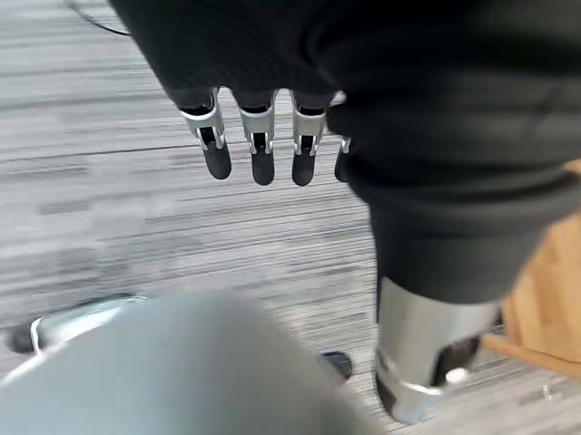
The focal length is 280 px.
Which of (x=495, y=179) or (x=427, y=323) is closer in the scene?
(x=495, y=179)

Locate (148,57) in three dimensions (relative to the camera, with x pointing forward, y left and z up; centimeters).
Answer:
(7.5, 4.0, 4.7)

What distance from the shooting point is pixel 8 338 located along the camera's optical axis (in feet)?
1.771

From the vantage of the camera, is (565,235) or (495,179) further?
(565,235)

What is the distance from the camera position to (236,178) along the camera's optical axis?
600 mm

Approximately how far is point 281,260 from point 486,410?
587 mm

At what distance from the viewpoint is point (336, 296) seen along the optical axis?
0.610 metres

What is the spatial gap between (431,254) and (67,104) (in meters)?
0.787

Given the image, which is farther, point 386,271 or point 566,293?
point 566,293

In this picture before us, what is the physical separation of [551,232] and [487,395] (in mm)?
402

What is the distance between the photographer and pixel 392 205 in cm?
6.4

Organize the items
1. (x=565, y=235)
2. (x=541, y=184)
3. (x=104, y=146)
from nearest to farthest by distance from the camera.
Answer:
(x=541, y=184), (x=565, y=235), (x=104, y=146)

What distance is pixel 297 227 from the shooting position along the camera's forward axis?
0.610 metres

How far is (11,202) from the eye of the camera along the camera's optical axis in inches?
22.08

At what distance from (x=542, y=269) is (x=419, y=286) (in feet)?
2.132

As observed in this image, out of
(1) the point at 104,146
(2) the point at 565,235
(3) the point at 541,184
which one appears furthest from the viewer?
(1) the point at 104,146

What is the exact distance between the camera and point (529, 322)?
58.0 centimetres

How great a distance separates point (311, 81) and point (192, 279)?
564 mm

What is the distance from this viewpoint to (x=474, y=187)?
53 millimetres

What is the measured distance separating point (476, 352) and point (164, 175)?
63.2 centimetres

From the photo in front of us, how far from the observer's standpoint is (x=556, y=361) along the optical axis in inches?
20.26

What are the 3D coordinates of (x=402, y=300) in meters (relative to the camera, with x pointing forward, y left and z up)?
(0.075, -0.028, -0.018)

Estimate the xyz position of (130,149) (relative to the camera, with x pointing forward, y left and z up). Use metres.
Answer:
(0.592, 0.352, 0.175)
